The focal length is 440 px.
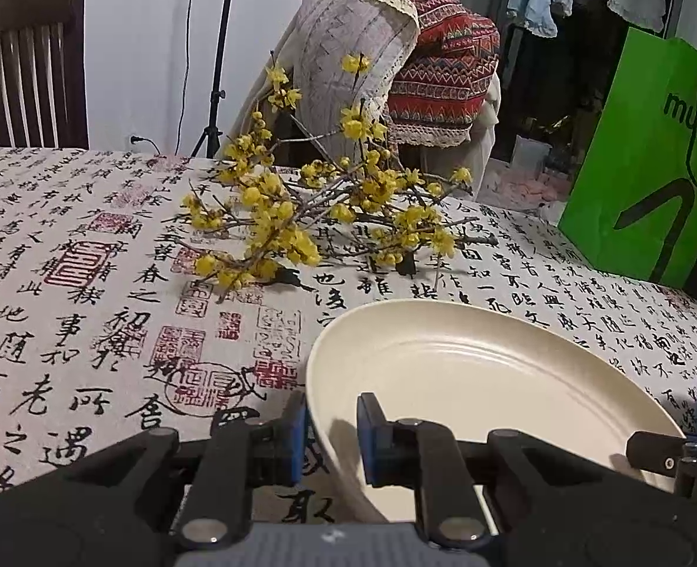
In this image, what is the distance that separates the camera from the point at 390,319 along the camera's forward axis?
0.23 meters

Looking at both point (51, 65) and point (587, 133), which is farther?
point (587, 133)

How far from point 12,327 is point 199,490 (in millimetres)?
220

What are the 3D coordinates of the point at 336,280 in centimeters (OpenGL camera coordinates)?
(-0.8, 0.2, -31.6)

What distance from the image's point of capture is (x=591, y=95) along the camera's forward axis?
273.7 centimetres

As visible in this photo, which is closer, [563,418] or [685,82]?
[563,418]

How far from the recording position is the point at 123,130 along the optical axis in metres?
1.24

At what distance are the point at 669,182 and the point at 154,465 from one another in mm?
523

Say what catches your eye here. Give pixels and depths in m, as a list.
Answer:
- cream plate (473, 390): 0.220 m

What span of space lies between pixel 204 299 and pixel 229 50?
4.741 ft

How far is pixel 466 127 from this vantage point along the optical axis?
0.91m

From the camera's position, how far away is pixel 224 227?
1.093 ft

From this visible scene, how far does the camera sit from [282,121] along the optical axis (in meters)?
1.01

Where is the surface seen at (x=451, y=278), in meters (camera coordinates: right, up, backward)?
(0.084, 0.005, -0.353)

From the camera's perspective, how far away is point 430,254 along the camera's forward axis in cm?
38.0

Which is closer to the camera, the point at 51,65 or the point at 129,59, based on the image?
the point at 51,65

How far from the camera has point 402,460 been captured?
0.10 metres

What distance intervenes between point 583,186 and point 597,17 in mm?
2906
